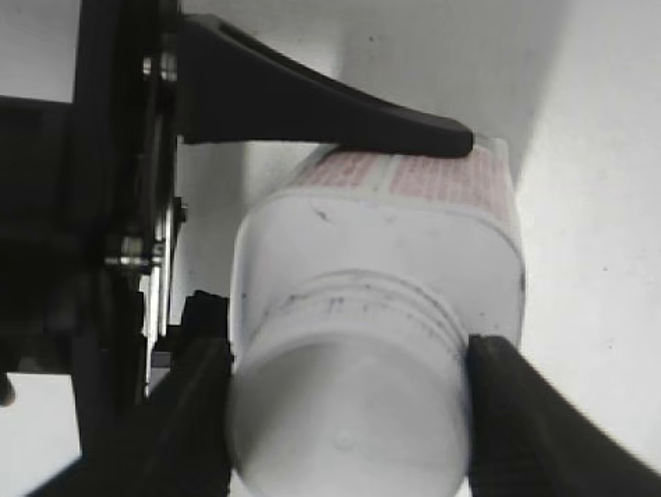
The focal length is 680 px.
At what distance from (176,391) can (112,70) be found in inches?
2.56

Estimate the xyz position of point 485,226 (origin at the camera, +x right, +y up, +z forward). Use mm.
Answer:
(28, 4, 120)

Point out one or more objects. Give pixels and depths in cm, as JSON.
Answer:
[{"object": "white cap", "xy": [349, 440], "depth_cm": 10.3}]

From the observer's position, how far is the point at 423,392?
0.323 ft

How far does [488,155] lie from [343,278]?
76 millimetres

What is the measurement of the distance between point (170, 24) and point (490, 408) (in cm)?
10.1

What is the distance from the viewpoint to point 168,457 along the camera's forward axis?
0.272 ft

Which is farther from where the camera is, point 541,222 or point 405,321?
point 541,222

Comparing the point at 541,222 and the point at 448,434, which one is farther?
the point at 541,222

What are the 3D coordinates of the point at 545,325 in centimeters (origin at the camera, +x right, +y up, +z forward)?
(7.2, -2.6, 22.6)

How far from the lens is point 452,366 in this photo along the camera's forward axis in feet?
0.34

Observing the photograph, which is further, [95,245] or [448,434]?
[95,245]

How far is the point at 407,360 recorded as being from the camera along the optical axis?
9.9 cm

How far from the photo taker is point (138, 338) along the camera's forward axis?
0.570ft

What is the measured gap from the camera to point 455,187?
13.4 cm

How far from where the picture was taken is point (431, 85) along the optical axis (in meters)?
0.21

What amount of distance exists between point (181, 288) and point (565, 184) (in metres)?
0.14

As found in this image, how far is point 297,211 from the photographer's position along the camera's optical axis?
124 mm
